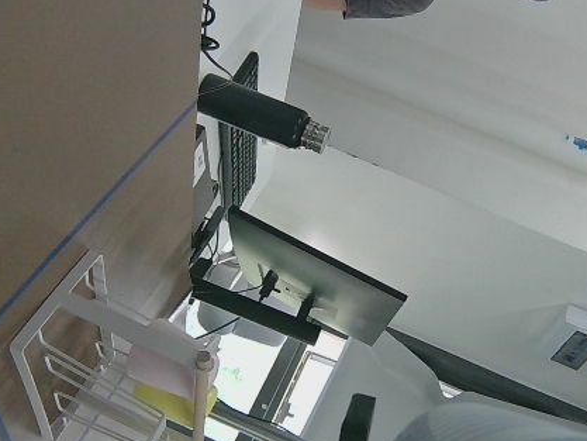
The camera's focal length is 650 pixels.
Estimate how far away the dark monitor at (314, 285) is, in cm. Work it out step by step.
Physical size ≈ 31.1 cm
Edge pixels: (234, 244), (388, 323)
Apparent size = √((388 − 234)² + (323 − 244)²) = 173 px
Distance from the camera = focal length × physical size / apparent size = 650 × 31.1 / 173 = 116.8 cm
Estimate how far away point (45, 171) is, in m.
0.550
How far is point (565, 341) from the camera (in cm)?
267.0
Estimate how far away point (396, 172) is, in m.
2.444
